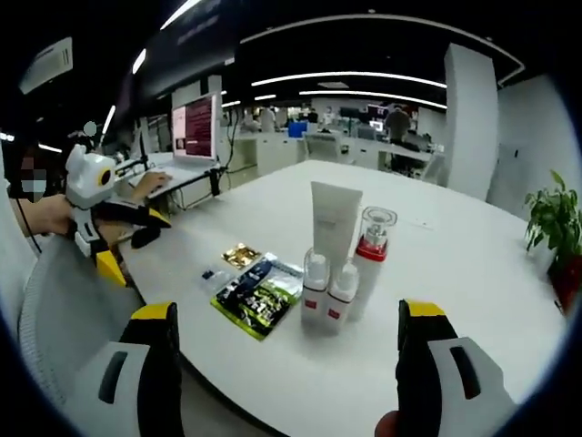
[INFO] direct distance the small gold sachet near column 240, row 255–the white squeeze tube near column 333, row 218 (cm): 24.9
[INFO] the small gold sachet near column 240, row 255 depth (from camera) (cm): 39.9
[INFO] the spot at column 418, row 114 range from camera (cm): 397.5
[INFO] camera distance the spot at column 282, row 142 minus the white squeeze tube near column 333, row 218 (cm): 247.8
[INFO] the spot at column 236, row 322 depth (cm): 25.2
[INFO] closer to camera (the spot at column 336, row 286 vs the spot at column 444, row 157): spot at column 336, row 286
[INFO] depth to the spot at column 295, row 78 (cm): 433.8
